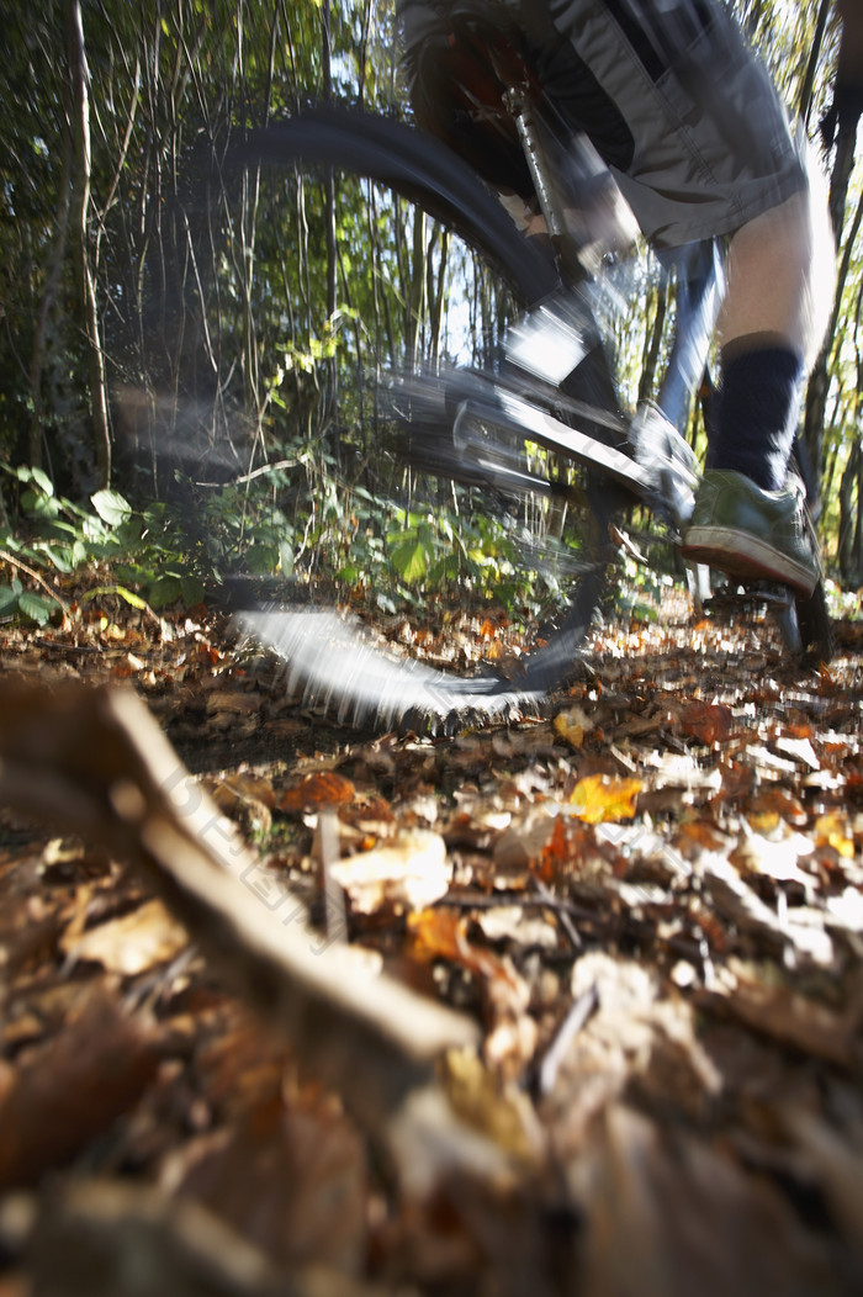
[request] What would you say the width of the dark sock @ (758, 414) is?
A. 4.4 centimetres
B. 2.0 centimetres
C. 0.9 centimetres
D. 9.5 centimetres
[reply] D
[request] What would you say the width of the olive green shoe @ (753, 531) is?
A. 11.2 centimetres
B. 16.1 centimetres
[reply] A
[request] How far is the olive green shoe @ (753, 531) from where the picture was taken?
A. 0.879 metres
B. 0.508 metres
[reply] A
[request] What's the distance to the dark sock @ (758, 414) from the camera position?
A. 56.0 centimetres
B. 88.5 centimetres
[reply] B
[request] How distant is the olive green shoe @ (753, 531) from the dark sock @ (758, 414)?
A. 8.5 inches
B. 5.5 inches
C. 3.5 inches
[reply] B
